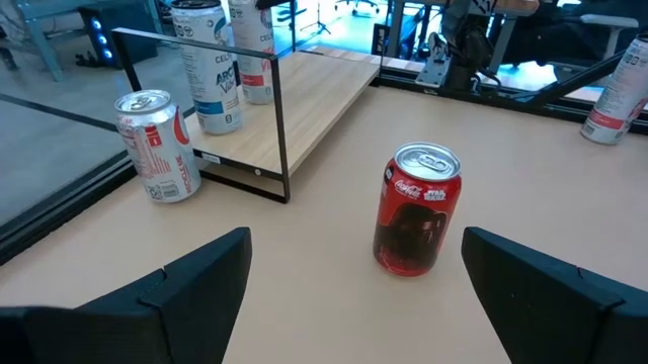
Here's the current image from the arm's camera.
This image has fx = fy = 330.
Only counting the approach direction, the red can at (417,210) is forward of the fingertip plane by 0.153 m.
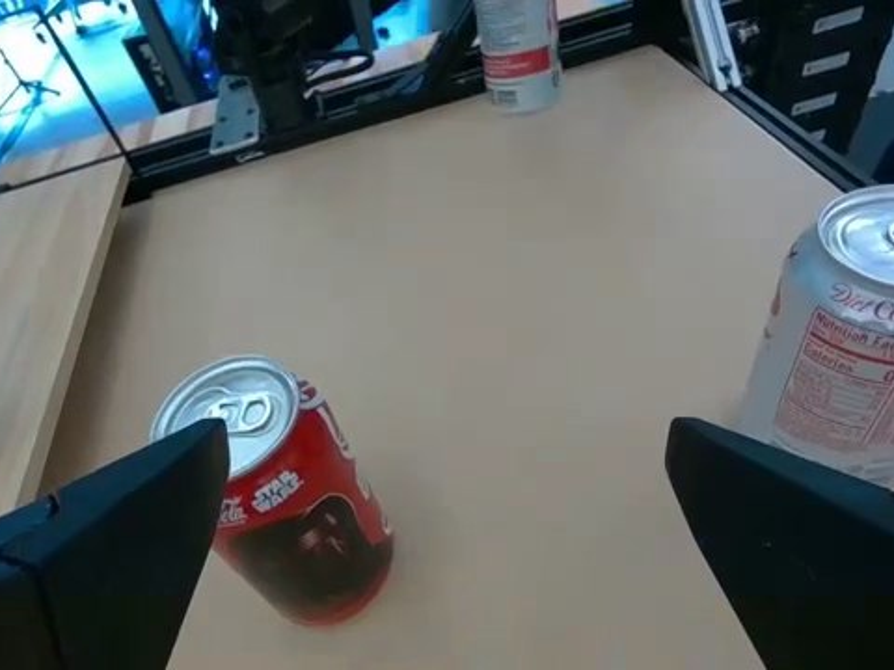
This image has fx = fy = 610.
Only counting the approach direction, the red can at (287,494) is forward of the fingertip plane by 0.079 m.
